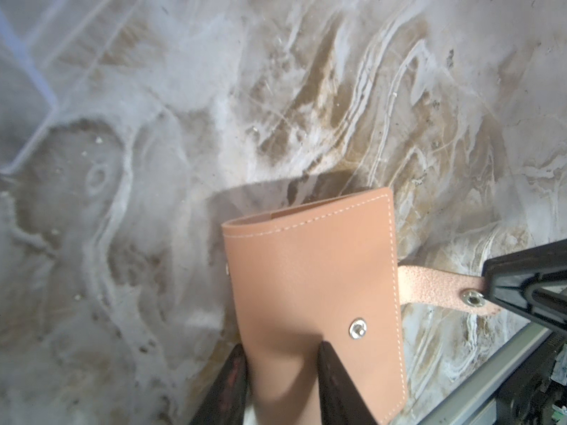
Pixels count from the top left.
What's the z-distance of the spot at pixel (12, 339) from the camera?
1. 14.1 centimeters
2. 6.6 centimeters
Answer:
2.
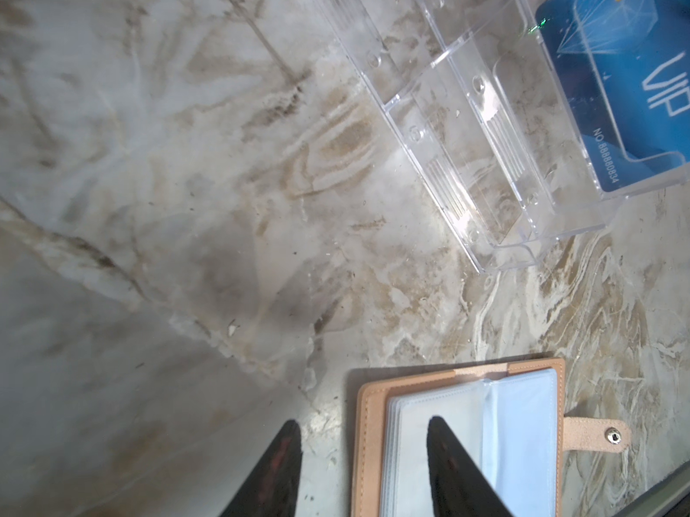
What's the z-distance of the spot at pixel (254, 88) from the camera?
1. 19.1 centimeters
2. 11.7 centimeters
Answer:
2.
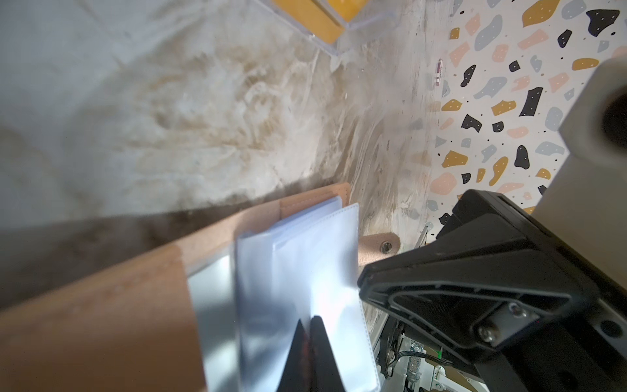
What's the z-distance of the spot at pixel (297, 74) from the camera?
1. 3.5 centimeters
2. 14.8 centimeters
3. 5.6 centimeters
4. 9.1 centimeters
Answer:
4.
